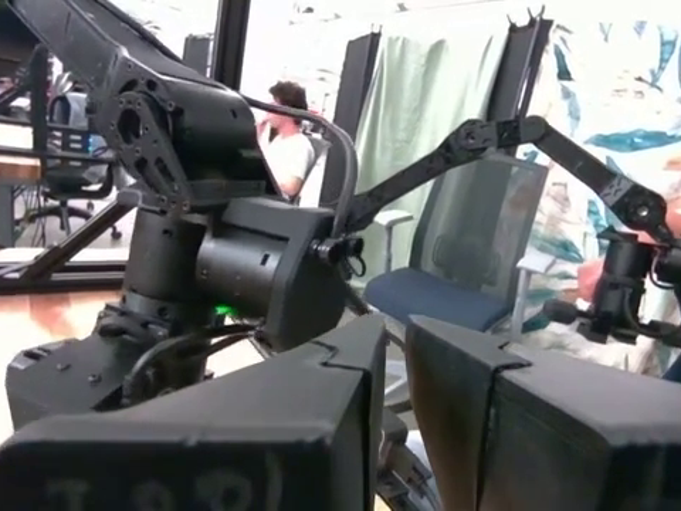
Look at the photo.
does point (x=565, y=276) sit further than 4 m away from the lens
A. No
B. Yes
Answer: A.
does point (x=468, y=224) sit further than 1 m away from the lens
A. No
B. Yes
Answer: B.
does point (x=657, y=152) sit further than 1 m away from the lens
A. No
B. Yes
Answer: B.
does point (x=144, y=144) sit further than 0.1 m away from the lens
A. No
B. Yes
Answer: B.
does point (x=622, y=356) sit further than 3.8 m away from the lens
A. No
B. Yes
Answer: A.
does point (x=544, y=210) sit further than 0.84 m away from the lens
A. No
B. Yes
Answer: B.
